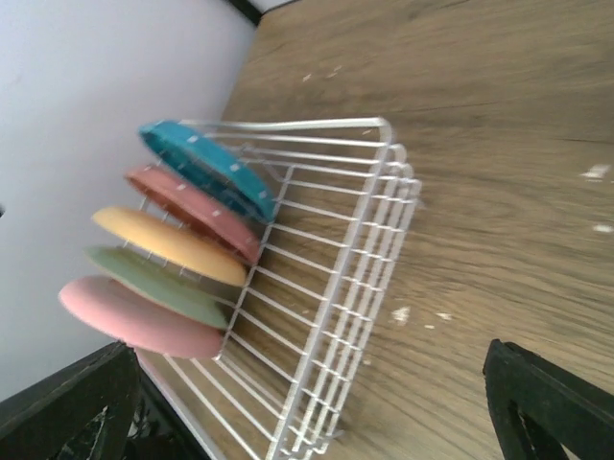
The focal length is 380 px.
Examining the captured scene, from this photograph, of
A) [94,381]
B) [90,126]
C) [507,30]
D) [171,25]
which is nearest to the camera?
[94,381]

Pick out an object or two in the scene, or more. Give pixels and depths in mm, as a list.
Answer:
- mint green plate [153,280]: 392 mm
- pink plate [134,316]: 383 mm

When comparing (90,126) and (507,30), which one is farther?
(90,126)

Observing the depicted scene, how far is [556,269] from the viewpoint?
28.3cm

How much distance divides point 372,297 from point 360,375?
0.08m

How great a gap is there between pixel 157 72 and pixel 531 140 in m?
0.64

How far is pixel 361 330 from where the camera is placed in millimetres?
380

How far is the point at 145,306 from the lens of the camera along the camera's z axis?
0.40 meters

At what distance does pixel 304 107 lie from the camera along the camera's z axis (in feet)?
1.83

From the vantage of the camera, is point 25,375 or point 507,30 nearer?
point 507,30

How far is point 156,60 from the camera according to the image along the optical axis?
69.3 centimetres

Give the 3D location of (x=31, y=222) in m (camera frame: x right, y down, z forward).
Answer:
(-0.450, -0.012, 0.609)

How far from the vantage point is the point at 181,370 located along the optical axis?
568 millimetres

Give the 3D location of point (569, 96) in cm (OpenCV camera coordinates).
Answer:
(22.4, -11.3, 31.4)

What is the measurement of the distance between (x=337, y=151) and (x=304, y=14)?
0.31 meters

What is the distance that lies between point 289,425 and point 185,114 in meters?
0.64

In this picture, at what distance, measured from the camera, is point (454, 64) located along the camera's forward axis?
40.1 cm

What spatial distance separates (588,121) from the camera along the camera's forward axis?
29.8 centimetres
